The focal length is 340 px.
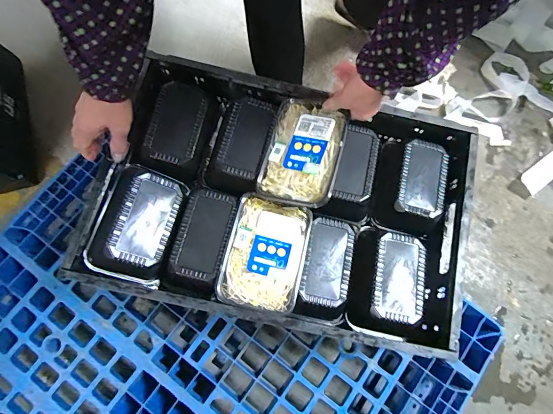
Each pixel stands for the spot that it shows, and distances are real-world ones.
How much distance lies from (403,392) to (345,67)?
0.674m

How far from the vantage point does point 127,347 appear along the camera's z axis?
0.703 metres

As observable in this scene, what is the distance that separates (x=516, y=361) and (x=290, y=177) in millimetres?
811

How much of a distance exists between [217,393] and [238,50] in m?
0.969

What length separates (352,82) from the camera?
487 millimetres

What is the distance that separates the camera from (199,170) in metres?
0.629

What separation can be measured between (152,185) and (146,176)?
0.016m

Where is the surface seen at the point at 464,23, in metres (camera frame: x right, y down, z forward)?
(0.191, -0.186, 0.349)

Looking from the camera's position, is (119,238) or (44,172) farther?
(44,172)

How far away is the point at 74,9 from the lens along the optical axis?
35.1 cm

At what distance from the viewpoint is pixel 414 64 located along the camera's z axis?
1.339 feet

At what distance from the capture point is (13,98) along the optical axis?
89.0cm

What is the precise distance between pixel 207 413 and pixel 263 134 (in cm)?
55.5

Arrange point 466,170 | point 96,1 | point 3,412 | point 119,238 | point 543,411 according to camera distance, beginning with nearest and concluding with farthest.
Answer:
1. point 96,1
2. point 119,238
3. point 466,170
4. point 3,412
5. point 543,411

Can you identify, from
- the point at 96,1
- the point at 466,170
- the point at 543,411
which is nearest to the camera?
the point at 96,1

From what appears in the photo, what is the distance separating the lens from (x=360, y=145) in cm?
61.9

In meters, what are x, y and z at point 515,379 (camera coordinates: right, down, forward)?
(0.604, 0.435, 0.871)

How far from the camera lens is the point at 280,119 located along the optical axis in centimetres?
58.3

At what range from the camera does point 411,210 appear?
0.584 m

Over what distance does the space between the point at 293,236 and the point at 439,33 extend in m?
0.331

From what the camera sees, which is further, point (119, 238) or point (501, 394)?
point (501, 394)

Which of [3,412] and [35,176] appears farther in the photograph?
[35,176]

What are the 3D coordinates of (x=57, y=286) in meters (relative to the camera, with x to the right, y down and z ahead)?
(-0.456, 0.165, 0.719)
